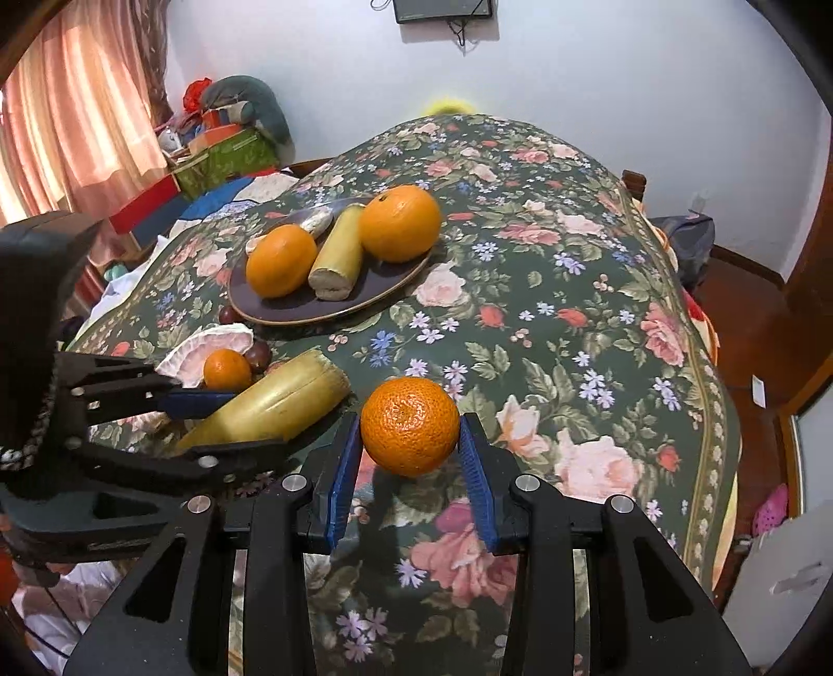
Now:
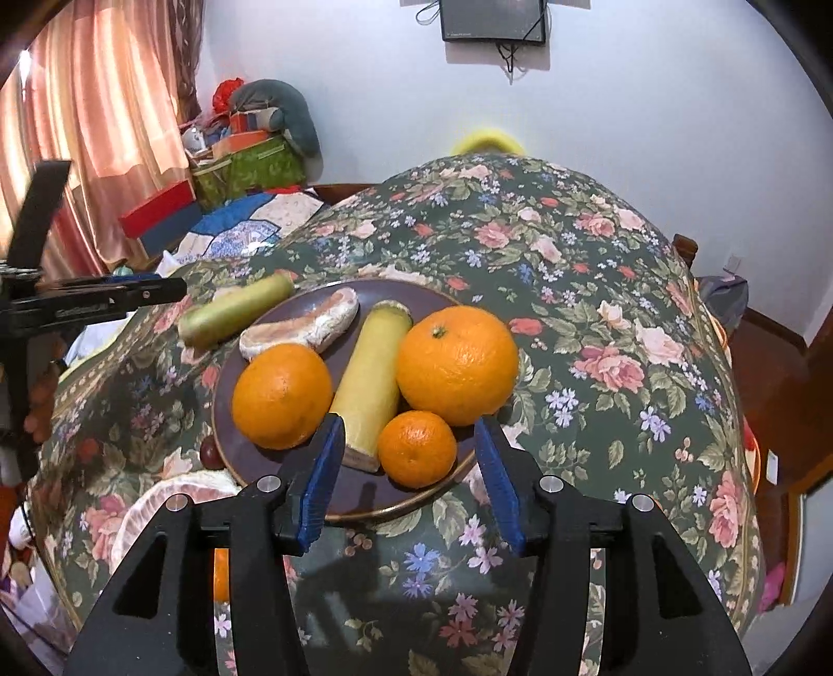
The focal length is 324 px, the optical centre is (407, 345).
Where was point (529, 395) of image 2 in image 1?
[459, 247]
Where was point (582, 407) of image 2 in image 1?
[501, 250]
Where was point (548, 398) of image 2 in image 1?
[474, 247]
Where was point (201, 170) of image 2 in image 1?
[179, 168]
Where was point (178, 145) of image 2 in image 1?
[155, 147]
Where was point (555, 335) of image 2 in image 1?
[484, 219]
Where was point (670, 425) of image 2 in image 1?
[584, 264]
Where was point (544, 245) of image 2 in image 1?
[480, 170]
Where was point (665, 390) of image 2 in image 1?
[580, 246]
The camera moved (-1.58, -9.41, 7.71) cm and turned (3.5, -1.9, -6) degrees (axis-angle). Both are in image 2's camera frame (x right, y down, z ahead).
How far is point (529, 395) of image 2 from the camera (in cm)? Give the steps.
Same point in image 1: (459, 247)
Lens distortion: too large to triangulate
Estimated depth ~ 19.1 cm
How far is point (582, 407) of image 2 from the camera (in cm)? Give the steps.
Same point in image 1: (501, 250)
Lens distortion: too large to triangulate
Estimated depth ~ 18.0 cm
